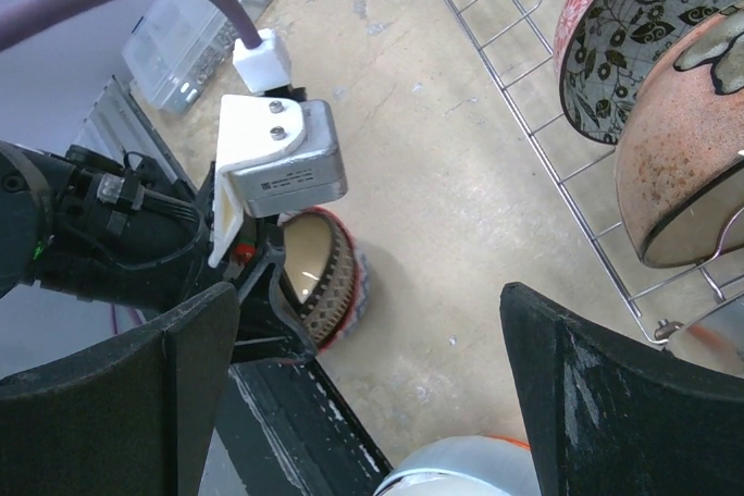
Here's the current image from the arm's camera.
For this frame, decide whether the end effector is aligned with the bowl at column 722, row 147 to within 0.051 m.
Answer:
no
